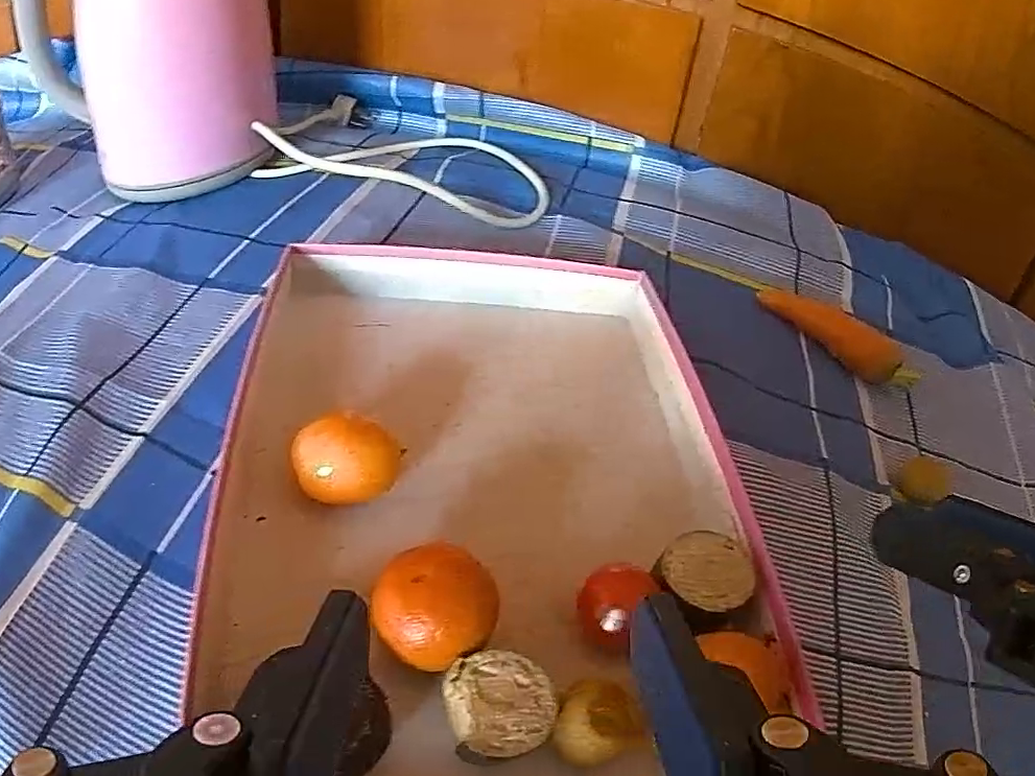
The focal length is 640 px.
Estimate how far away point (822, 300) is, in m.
0.400
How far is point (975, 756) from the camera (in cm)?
6.2
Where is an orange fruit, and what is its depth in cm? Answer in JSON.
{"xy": [436, 602], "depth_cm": 17.7}
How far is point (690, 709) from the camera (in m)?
0.082
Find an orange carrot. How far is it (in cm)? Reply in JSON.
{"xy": [853, 343], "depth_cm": 34.8}
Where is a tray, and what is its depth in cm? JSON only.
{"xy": [540, 394], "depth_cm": 29.0}
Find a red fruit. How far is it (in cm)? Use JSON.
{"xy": [615, 587], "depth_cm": 19.9}
